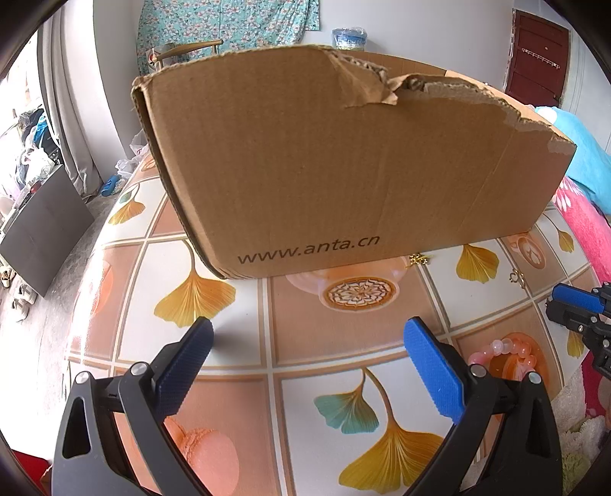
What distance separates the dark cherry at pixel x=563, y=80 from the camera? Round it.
This image doesn't seem to have a dark cherry in it.
how far apart point x=363, y=403 and point x=139, y=359
Round it.
12 centimeters
